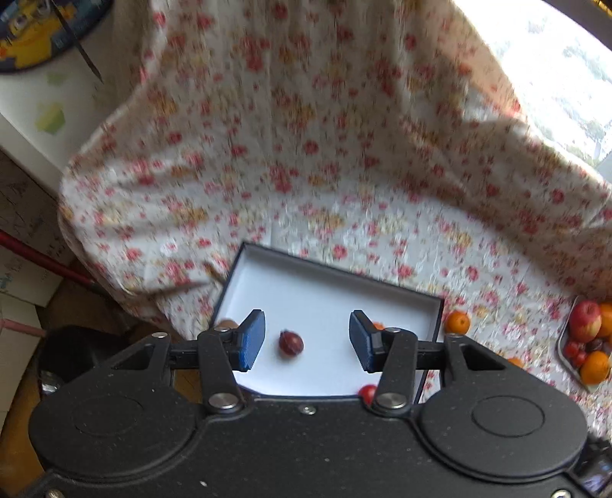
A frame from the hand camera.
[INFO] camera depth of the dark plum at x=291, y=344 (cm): 40
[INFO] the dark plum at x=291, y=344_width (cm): 4
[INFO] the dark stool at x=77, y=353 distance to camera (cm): 55
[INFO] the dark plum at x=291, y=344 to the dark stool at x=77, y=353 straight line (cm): 65
